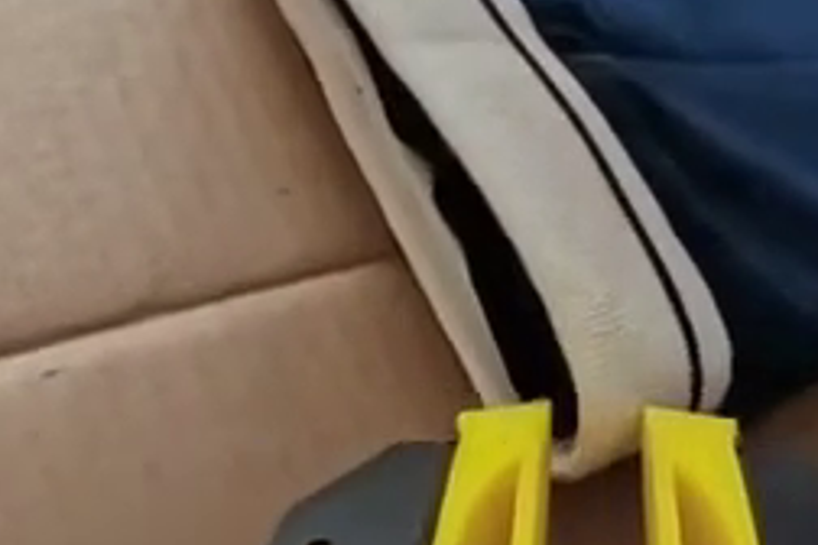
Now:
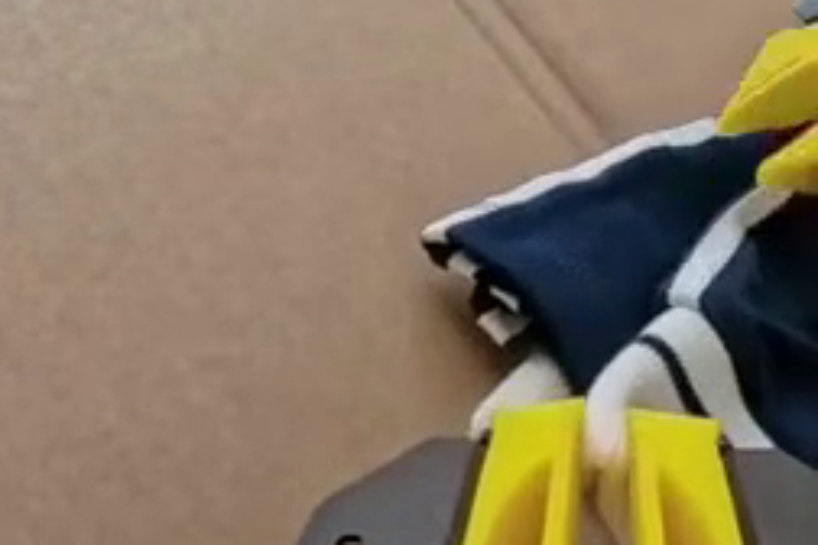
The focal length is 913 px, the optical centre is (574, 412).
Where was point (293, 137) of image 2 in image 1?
out of view
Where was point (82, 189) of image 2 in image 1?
out of view
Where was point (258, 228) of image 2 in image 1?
out of view
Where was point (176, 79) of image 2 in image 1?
out of view
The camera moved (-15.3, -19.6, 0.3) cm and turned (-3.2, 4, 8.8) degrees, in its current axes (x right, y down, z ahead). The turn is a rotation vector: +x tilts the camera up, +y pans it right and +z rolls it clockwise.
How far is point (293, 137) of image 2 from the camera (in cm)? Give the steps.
Same point in image 1: out of view, so can't triangulate
Depth ≈ 24.4 cm
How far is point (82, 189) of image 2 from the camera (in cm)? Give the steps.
Same point in image 1: out of view, so can't triangulate
Depth ≈ 19.7 cm
